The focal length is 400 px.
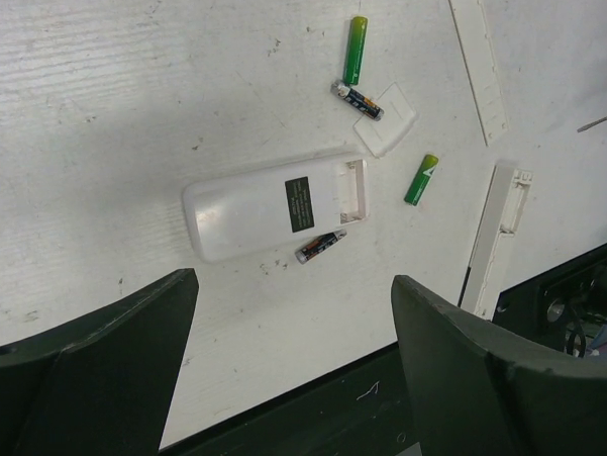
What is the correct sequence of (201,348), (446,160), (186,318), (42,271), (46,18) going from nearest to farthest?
1. (186,318)
2. (46,18)
3. (42,271)
4. (201,348)
5. (446,160)

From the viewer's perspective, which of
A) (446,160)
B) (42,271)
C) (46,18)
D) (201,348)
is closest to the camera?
(46,18)

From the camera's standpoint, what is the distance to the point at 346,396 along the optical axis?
1.198 ft

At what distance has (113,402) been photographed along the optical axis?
0.09 metres

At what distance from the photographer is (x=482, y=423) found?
7.1cm

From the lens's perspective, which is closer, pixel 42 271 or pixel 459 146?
pixel 42 271

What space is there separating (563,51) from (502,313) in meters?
0.27

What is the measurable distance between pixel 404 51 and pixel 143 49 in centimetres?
18.1

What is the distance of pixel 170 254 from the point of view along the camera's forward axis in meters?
0.26

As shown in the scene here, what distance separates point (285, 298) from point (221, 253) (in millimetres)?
74

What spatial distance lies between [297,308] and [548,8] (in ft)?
1.10

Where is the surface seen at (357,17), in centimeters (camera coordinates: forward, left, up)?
(26.6, -3.6, 14.0)

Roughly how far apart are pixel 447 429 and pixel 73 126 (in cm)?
23.2

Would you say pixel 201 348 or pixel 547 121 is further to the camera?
pixel 547 121

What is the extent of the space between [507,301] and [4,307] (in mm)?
447

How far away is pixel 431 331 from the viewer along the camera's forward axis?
101 millimetres

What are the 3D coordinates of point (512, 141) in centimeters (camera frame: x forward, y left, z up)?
(36.6, -19.4, 8.0)

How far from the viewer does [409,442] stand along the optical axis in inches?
16.51

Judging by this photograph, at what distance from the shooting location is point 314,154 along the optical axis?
0.29 metres

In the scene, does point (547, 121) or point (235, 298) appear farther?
point (547, 121)

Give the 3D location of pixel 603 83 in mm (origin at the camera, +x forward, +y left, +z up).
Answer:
(397, -303, 146)

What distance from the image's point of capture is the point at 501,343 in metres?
0.08

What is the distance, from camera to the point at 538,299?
447mm
